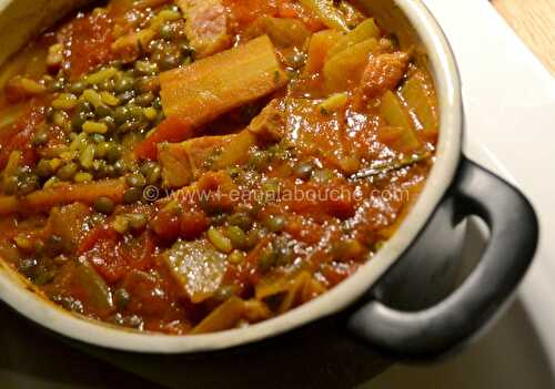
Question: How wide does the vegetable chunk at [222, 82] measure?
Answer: roughly 1.9 cm

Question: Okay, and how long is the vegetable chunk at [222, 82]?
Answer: roughly 4.1 cm

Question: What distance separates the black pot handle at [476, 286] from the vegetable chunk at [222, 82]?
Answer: roughly 12.0 cm

